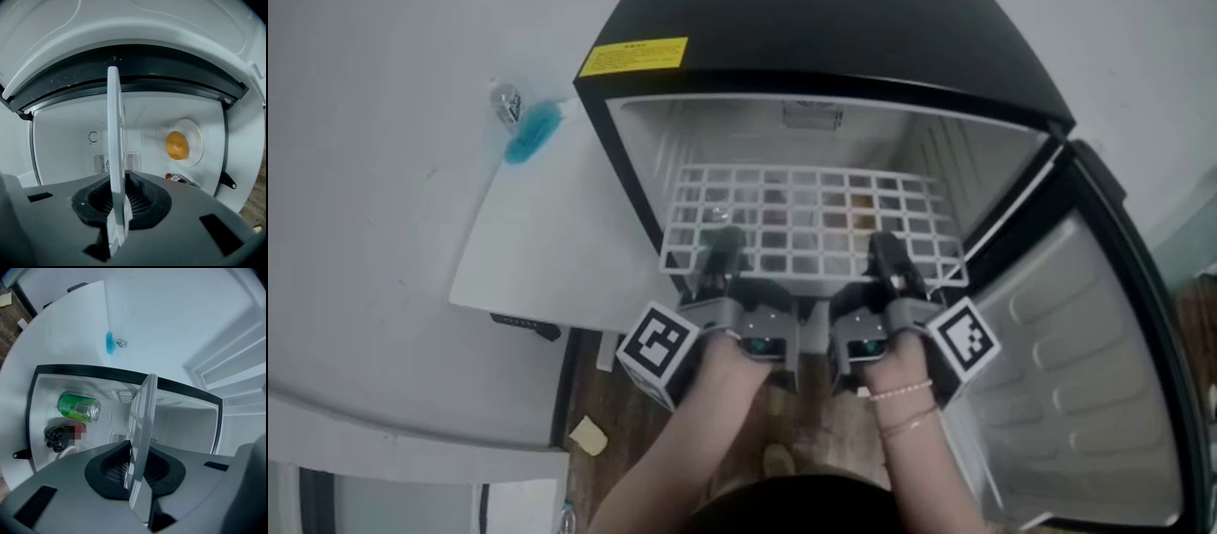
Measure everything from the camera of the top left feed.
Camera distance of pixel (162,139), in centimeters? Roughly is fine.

roughly 28 centimeters

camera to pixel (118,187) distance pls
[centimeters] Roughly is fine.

roughly 7 centimeters

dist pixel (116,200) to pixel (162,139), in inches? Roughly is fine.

roughly 10 inches

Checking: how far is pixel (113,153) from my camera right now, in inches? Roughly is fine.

roughly 3 inches

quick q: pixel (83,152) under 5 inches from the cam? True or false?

false

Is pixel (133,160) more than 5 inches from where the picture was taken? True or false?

true

